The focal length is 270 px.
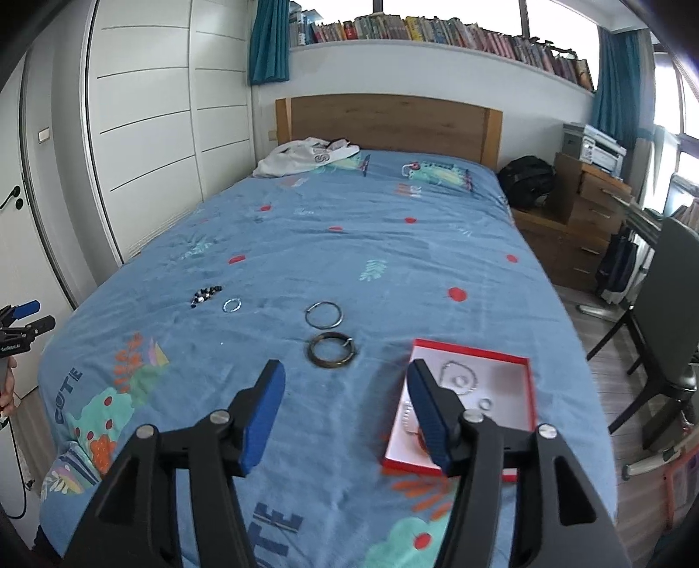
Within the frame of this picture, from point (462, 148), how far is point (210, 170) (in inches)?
64.34

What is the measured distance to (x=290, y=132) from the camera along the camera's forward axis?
1.668 meters

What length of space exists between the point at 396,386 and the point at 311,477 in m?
0.181

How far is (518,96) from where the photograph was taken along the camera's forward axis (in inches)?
42.96

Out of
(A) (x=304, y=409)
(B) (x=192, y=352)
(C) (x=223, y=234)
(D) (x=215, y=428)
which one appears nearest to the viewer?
(D) (x=215, y=428)

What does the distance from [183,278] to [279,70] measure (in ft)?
5.579

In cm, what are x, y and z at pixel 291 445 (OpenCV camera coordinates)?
(-7.1, 19.8, 30.5)

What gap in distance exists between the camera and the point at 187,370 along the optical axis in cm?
39.4

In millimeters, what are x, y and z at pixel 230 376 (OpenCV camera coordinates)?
(-187, 133, 393)

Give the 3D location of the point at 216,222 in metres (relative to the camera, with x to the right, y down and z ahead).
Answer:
(-0.473, -0.263, 0.879)

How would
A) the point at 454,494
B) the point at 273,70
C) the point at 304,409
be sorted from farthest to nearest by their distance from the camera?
the point at 273,70
the point at 304,409
the point at 454,494

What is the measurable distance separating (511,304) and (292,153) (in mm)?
1417

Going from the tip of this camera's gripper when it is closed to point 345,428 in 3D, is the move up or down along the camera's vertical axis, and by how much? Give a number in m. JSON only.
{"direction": "down", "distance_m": 0.141}

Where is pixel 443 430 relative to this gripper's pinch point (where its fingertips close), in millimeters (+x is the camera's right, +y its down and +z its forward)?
(29, 5, -58)

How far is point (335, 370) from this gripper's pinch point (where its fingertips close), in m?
0.282

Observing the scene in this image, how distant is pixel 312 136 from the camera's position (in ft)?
5.400

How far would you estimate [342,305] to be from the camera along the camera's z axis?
0.523m

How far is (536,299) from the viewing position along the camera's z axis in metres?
0.537

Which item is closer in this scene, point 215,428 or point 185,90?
point 215,428

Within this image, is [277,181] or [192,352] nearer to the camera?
[192,352]

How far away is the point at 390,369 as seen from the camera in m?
0.402

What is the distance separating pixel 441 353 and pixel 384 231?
460 millimetres

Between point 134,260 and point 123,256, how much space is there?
45.1 cm

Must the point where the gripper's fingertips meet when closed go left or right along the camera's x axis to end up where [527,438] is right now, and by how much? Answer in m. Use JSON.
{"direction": "right", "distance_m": 0.058}

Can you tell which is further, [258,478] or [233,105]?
[233,105]

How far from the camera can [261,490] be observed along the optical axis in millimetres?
256

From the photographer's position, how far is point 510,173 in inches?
51.47
